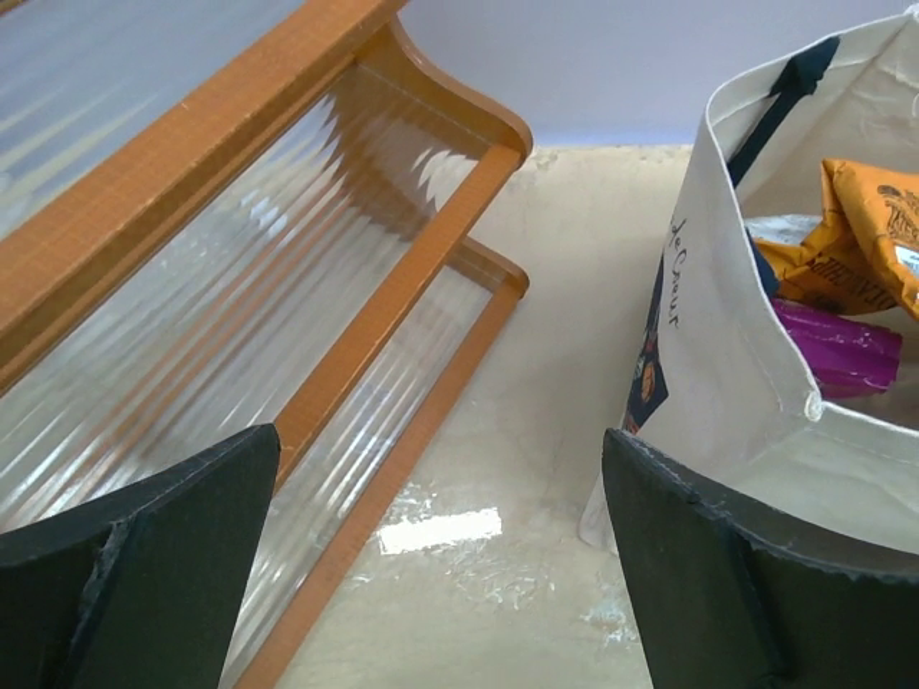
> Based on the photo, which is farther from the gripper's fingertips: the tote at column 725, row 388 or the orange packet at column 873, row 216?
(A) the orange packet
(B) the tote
A
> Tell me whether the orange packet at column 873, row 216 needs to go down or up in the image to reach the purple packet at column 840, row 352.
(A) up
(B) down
B
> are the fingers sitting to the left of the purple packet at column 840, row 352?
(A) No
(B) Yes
B
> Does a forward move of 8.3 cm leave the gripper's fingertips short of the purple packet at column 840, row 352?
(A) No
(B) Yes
B
